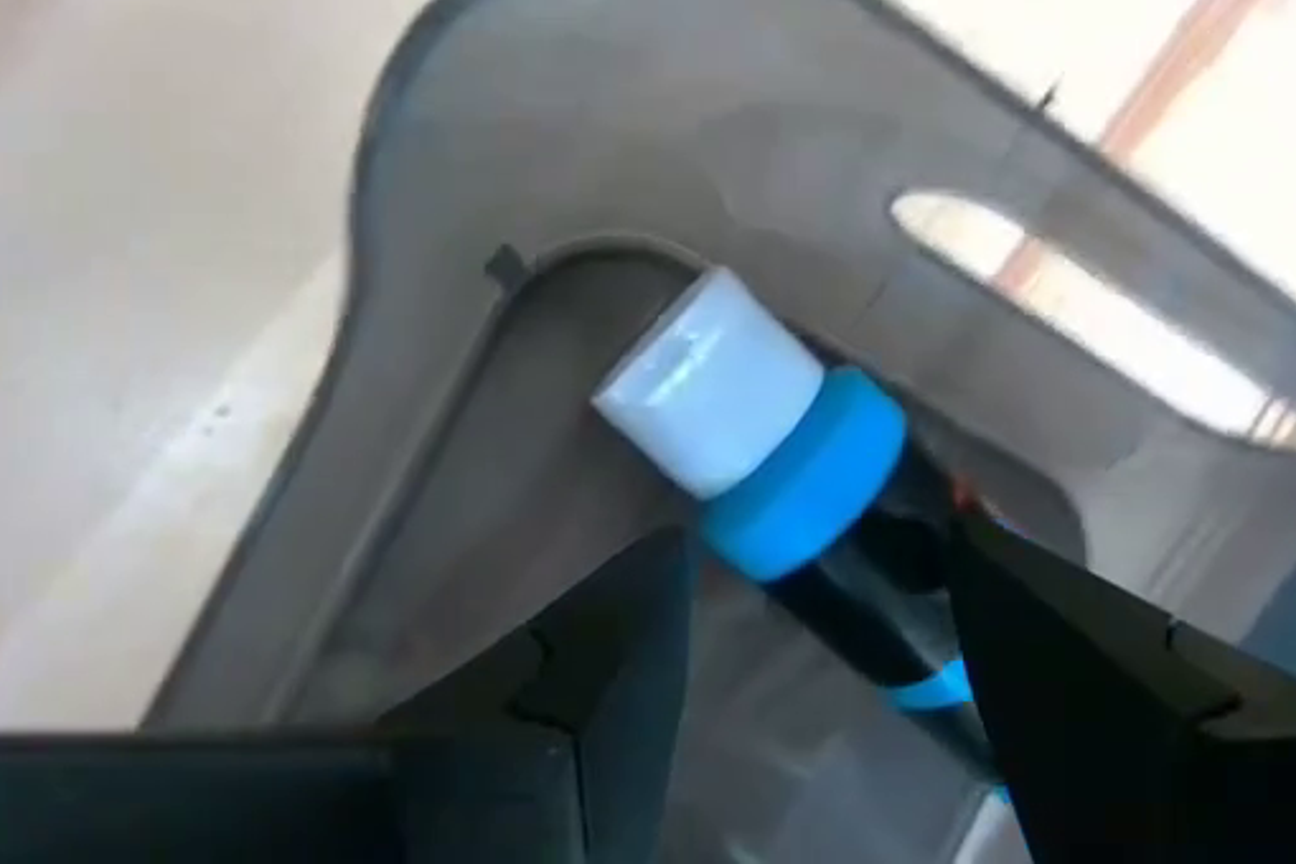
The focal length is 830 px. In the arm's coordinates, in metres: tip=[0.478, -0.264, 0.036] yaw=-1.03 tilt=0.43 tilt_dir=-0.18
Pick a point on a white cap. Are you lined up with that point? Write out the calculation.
White cap: at (745, 420)
Spot straight below the gripper: (826, 541)
Error right in the picture ~ -0.010 m
Error up in the picture ~ 0.016 m
Picture right, in the arm's axes = (cos(yaw), sin(yaw)) = (cos(-1.03), sin(-1.03)) = (0.515, -0.857)
Picture up, in the arm's axes = (-sin(yaw), cos(yaw)) = (0.857, 0.515)
Move = error right * picture right + error up * picture up = -0.010 * (0.515, -0.857) + 0.016 * (0.857, 0.515) = (0.009, 0.017) m
Target = tip + move = (0.478, -0.264) + (0.009, 0.017) = (0.487, -0.247) m
Distance to move = sqrt(0.009**2 + 0.017**2) = 0.019 m
Lined up (within 0.02 m)? 0.019 < 0.02, so yes
